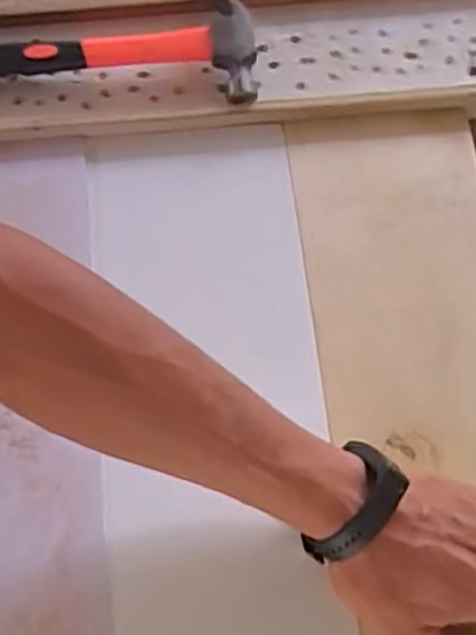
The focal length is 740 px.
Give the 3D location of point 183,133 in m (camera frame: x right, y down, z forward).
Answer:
(-0.042, -0.135, 0.543)

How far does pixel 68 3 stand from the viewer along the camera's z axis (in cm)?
56.9

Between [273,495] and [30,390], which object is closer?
[30,390]

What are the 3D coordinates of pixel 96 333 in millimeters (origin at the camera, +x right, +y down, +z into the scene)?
(-66, 7, 336)

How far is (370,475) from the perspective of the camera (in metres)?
0.426

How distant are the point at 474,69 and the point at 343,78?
101mm

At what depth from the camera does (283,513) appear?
408mm

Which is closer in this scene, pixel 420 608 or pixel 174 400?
pixel 174 400

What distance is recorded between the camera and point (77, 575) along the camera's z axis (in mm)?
428

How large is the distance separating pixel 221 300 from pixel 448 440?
17.0 centimetres

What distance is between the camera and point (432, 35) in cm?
60.2

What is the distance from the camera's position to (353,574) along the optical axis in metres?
0.418

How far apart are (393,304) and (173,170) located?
0.180 meters

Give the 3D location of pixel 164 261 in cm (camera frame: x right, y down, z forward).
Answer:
(-5.4, -3.9, 51.8)

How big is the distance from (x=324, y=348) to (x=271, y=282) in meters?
0.057

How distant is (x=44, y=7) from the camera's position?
56.8 cm

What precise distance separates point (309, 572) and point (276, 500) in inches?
2.93

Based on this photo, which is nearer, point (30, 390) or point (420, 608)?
point (30, 390)

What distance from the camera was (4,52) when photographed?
1.763ft

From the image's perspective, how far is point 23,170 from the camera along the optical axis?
519 mm

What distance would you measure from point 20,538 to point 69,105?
1.031 ft
